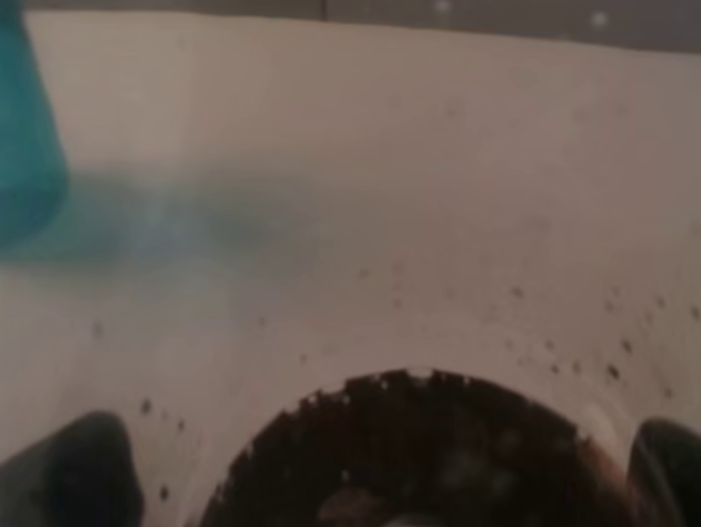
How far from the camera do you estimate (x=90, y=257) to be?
0.950 ft

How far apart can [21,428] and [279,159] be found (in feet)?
0.531

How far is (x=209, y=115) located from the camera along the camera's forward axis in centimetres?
35.4

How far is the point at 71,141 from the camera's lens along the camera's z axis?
343mm

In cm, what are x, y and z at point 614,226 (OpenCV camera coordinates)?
(11.3, -1.6, 29.1)

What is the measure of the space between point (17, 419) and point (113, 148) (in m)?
0.150

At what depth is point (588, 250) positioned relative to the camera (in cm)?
28.2

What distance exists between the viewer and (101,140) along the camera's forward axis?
0.343m

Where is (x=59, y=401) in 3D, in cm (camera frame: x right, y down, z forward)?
(-10.3, 4.9, 24.2)

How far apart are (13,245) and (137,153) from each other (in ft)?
0.241

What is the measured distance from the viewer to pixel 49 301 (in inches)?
10.80

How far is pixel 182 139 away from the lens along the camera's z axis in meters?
0.341

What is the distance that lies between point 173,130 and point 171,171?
0.032 metres

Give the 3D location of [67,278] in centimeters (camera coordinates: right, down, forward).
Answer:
(-11.7, 0.6, 28.2)

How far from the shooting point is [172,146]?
33.8 centimetres

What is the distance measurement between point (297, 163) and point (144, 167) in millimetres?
73

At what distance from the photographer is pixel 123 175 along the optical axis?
1.065ft
